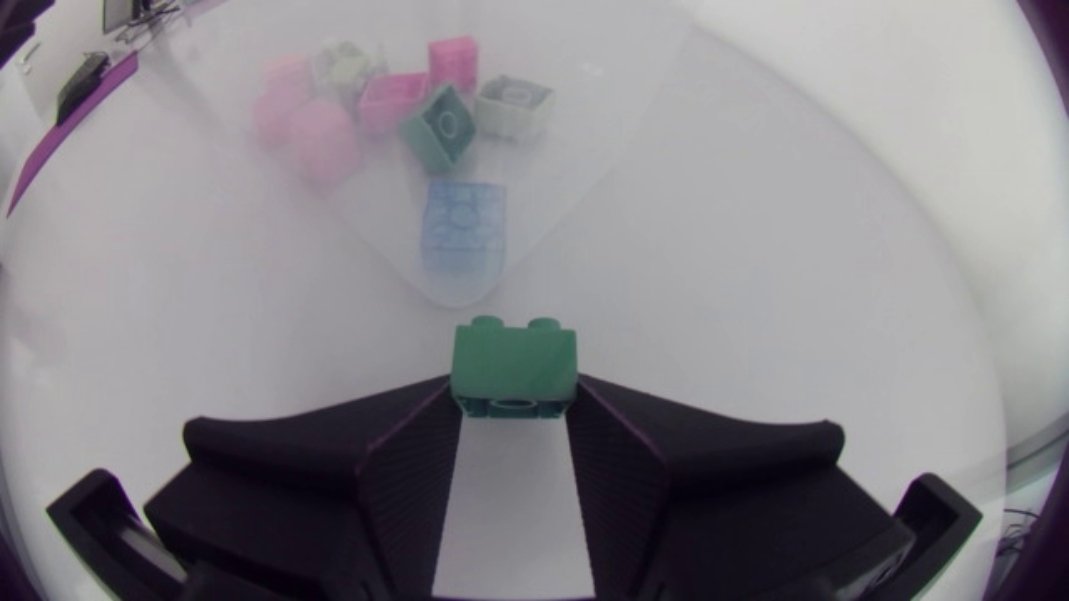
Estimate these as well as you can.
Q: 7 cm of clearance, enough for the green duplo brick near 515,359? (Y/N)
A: Y.
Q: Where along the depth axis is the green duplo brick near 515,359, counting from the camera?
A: 9.4 cm.
